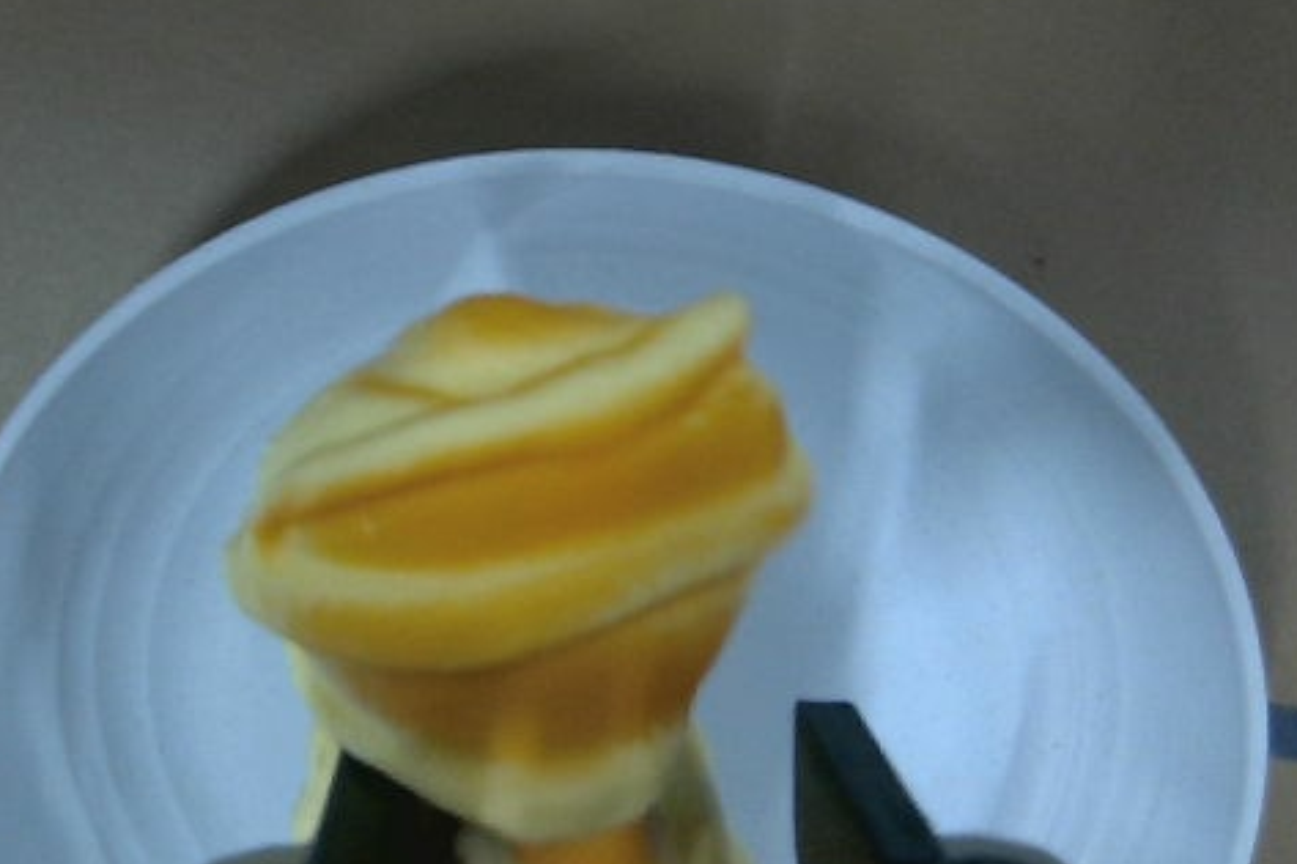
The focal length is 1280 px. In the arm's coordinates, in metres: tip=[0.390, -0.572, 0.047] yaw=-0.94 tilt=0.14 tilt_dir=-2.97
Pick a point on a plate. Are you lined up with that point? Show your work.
Plate: at (1010, 577)
Spot straight below the gripper: (601, 774)
Error right in the image ≈ 0.064 m
Error up in the image ≈ 0.006 m
Image right, in the arm's axes = (cos(yaw), sin(yaw)) = (cos(-0.94), sin(-0.94)) = (0.590, -0.808)
Image up, in the arm's axes = (-sin(yaw), cos(yaw)) = (0.808, 0.590)
Move = error right × image right + error up × image up = 0.064 × (0.590, -0.808) + 0.006 × (0.808, 0.590) = (0.043, -0.048) m
New position = tip + move = (0.390, -0.572) + (0.043, -0.048) = (0.433, -0.620) m
Distance to move = √(0.043² + (-0.048)²) = 0.064 m
Lined up (within 0.02 m)? 0.064 ≥ 0.02, so no
